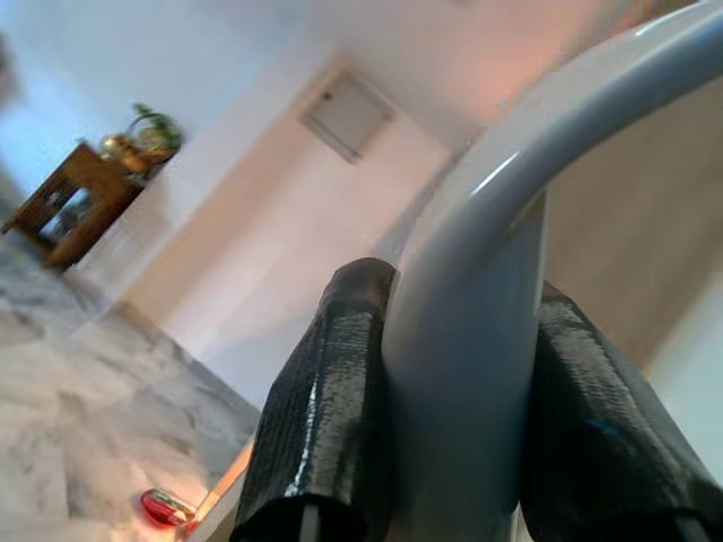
Input: How far does the camera sit from the surface at (386, 317)?
Output: 64 mm
Input: Order the surface at (551, 376) and the surface at (644, 313) by distance to the camera: which is closest?
Output: The surface at (551, 376)
Input: As seen in the photo, which lies farther from the camera: the surface at (453, 518) or the surface at (702, 195)?
Output: The surface at (702, 195)
Input: How far is the surface at (453, 518) located from the surface at (540, 243)?
Output: 42 mm
Input: From this vantage point, how far off is the surface at (540, 243)?
Output: 57 mm
Input: Give the 3D distance separating the surface at (644, 313) and the surface at (702, 195).
Output: 250 mm
Input: Roughly how far is the surface at (386, 317) from the surface at (696, 201) in the actual scene?
Output: 1040 mm
Input: For this image, determine the depth of the surface at (696, 201).
Output: 874 mm
